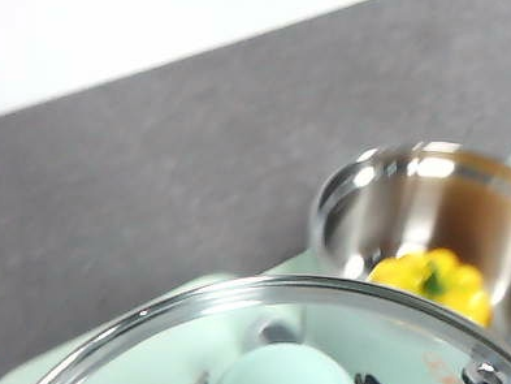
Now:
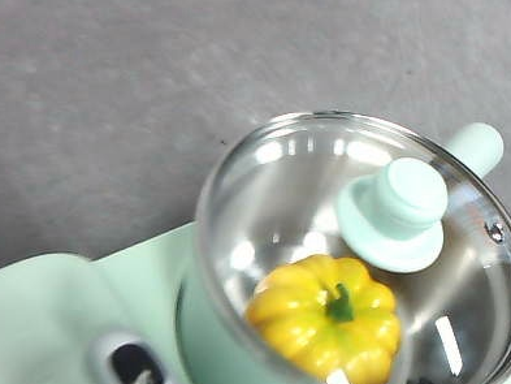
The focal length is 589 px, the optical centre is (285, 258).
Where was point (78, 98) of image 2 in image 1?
[208, 182]
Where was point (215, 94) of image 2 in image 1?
[313, 163]
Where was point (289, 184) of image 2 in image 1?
[378, 202]
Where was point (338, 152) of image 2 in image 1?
[411, 173]
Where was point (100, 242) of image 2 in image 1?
hidden
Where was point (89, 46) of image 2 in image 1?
[211, 143]
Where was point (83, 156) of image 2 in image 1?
[217, 223]
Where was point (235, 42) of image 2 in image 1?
[325, 121]
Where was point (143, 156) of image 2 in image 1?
[262, 217]
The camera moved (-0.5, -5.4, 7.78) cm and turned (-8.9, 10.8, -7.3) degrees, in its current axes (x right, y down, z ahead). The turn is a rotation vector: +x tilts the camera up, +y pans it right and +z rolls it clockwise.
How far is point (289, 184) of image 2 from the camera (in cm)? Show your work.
Match in image 1: (378, 202)
Lens distortion: small
Without the rotation = (378, 202) rotated by (8.9, -10.8, 7.3) degrees = (280, 114)
Shift in y = 114 - 184 = -70 px
Pixels from centre = 114 - 258 = -144 px
Depth = (focal length * move down - pixels from centre * move ahead) / shift = (589 * (-5.4) - (-144) * 7.78) / (-70) = (-3180.6 - (-1120.32)) / (-70) = -2060.28 / (-70) = 29.4 cm
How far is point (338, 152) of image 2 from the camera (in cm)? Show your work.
Match in image 1: (411, 173)
Lens distortion: small
Without the rotation = (411, 173) rotated by (8.9, -10.8, 7.3) degrees = (316, 90)
Shift in y = 90 - 152 = -62 px
Pixels from centre = 90 - 258 = -168 px
Depth = (focal length * move down - pixels from centre * move ahead) / shift = (589 * (-5.4) - (-168) * 7.78) / (-62) = (-3180.6 - (-1307.04)) / (-62) = -1873.56 / (-62) = 30.2 cm
